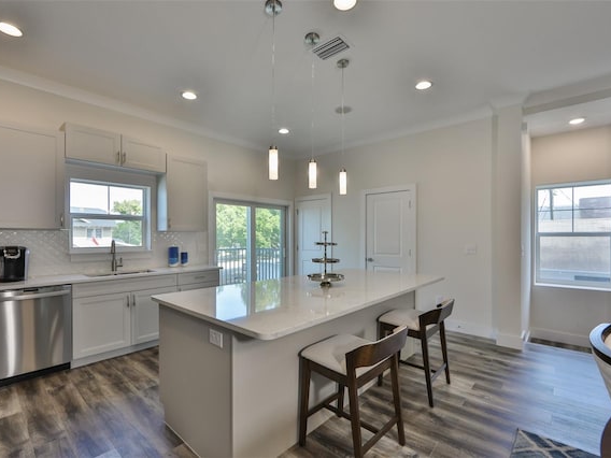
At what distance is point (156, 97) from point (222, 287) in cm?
247

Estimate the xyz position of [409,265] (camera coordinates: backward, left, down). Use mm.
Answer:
(-4530, -1526, 532)

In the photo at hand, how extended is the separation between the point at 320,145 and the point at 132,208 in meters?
3.16

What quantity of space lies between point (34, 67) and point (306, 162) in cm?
404

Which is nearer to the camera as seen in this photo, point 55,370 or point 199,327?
point 199,327

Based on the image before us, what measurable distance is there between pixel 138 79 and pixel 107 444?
3127mm

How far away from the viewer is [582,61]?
2.82m

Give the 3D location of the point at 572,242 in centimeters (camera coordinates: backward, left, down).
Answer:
(-422, -360, 18)

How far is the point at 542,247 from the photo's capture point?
4.45m

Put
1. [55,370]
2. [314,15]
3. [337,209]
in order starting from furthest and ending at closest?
[337,209], [55,370], [314,15]

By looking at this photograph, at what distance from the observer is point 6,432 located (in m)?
1.95

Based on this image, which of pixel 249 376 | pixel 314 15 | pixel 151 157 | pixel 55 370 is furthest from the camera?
pixel 151 157

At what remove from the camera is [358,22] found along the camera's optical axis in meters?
2.24

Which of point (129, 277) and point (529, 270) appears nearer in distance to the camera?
point (129, 277)

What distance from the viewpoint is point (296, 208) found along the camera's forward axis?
19.5ft

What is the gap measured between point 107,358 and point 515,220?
4.79m

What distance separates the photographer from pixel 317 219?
5.61 metres

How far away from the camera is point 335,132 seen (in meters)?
4.73

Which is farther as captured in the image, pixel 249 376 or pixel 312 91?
pixel 312 91

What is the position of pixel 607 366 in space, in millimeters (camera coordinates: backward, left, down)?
(-1134, -1088, 496)

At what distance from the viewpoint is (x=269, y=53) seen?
8.57 feet

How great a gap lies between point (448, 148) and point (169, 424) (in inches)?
172

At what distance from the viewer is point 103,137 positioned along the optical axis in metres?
3.21
